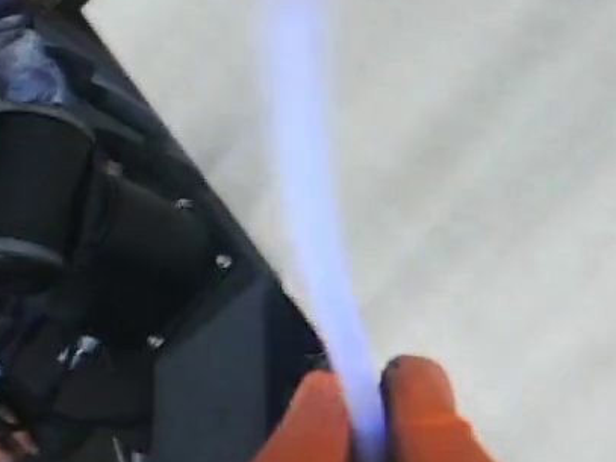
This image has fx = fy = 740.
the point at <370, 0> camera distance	57 centimetres
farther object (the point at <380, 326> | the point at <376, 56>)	The point at <376, 56>
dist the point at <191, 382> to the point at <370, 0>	31 centimetres
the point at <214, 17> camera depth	71 centimetres
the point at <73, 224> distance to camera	45 centimetres
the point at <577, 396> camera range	35 centimetres
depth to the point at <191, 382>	51 centimetres
